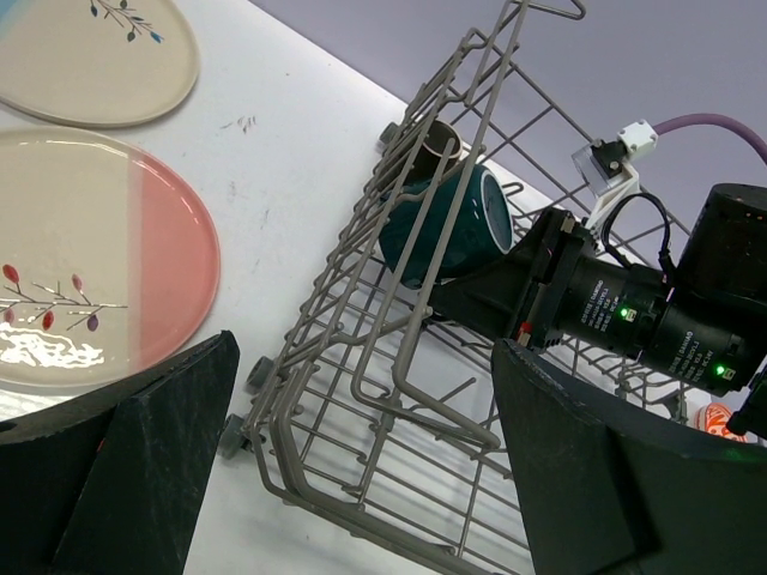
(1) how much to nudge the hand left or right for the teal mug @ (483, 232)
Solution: 7.7 centimeters right
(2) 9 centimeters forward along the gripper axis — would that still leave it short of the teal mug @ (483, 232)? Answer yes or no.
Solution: yes
